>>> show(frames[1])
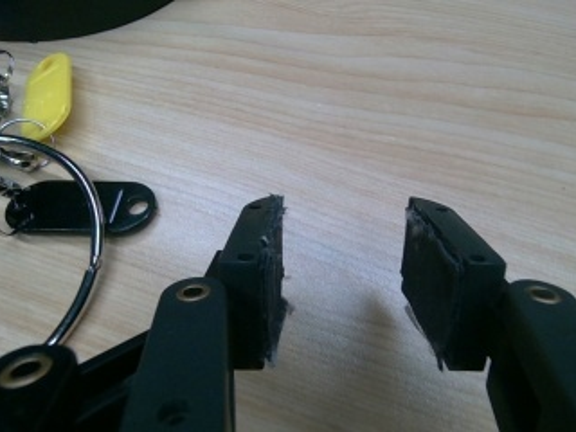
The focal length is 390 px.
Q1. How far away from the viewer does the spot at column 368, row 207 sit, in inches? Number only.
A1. 5.4

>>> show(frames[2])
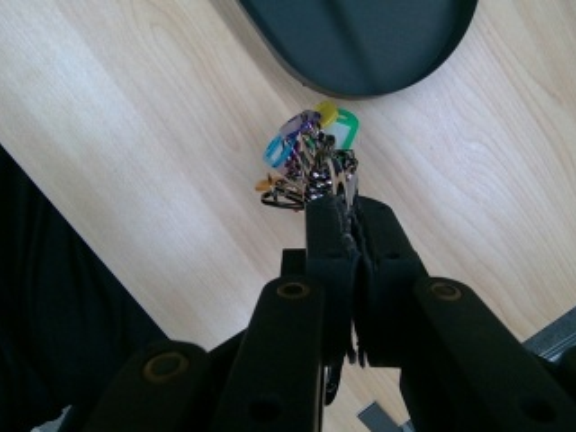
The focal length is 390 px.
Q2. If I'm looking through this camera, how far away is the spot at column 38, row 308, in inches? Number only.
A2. 13.8

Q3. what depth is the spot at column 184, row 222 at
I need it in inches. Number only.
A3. 12.0

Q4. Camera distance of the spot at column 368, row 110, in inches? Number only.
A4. 11.5

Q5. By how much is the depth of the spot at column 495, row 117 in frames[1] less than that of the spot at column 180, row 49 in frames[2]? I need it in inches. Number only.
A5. 4.8

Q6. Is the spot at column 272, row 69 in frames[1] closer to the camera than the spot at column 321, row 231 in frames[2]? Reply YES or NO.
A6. NO

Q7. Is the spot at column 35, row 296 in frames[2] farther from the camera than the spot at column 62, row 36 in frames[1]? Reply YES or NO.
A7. YES

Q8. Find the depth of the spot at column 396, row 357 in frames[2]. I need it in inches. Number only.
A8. 3.2

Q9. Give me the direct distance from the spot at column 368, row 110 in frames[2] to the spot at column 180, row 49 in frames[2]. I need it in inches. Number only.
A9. 5.6

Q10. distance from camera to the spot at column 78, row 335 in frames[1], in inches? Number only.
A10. 4.5

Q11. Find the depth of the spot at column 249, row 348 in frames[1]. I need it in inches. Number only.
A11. 3.0

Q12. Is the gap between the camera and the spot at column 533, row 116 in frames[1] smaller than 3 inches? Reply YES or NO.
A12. NO

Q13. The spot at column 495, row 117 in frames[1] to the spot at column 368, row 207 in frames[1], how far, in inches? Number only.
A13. 3.0

